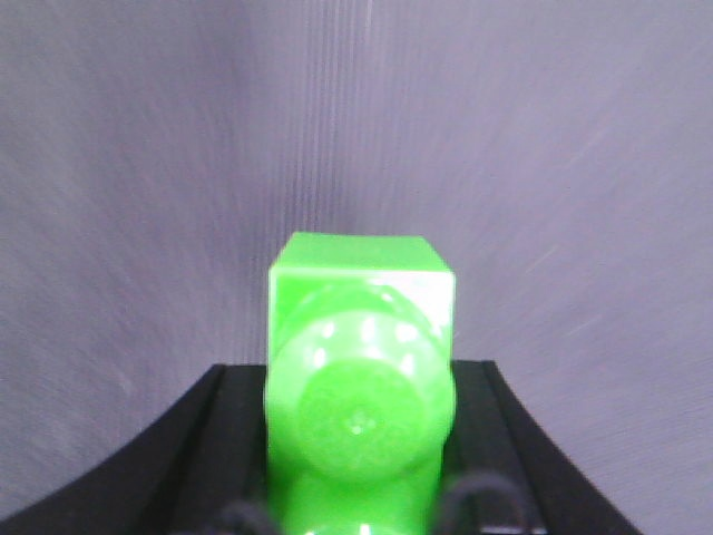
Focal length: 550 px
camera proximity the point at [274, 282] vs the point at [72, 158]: The point at [274, 282]
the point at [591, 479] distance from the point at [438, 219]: 3.8 in
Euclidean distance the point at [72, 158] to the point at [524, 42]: 5.6 in
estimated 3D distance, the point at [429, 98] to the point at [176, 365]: 4.7 in
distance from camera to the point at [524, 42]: 6.4 in
